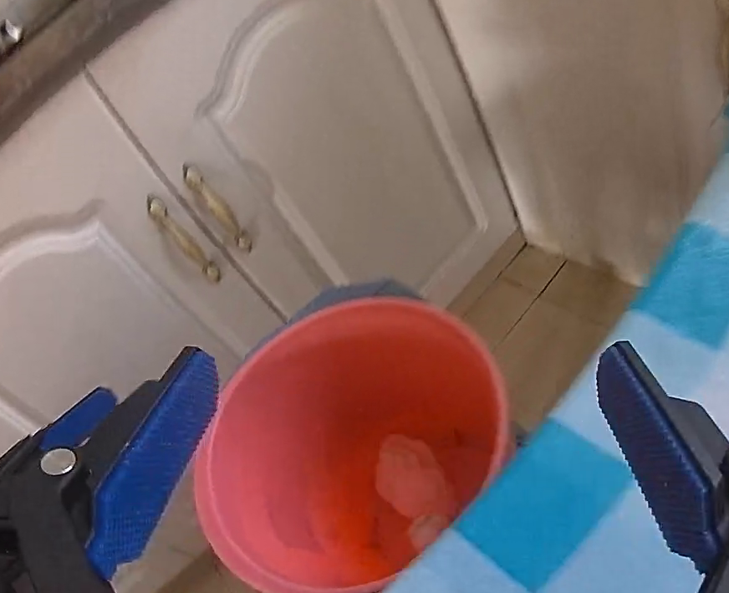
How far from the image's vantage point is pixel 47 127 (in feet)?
1.360

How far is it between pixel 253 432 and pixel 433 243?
482mm

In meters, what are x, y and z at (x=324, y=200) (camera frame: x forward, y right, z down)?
(0.640, -0.051, -0.120)

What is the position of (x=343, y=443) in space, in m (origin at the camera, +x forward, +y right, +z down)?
(0.475, -0.022, 0.140)

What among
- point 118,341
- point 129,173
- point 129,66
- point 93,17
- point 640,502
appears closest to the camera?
point 640,502

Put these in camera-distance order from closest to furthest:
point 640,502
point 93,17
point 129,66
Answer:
point 640,502, point 93,17, point 129,66

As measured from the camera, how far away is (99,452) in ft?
0.255

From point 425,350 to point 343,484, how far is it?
0.629ft

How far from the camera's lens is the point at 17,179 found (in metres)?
0.417

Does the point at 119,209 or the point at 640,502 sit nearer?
the point at 640,502

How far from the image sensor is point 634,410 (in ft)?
0.298

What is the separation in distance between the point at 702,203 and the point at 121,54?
49.8 centimetres

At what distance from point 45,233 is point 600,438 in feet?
1.689

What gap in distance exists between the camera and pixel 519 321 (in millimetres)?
902

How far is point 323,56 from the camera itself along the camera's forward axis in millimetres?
552

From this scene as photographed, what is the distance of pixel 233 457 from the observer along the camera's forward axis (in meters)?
0.368

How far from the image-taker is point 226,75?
498 millimetres

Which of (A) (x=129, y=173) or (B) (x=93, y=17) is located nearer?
(B) (x=93, y=17)

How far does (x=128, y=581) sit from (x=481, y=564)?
854mm

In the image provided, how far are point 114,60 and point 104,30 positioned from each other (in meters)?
0.036

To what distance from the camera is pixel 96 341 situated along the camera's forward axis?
537 millimetres

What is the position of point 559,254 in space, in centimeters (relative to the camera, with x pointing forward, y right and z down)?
(88.3, 35.1, -6.9)

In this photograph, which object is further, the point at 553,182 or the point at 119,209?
the point at 553,182
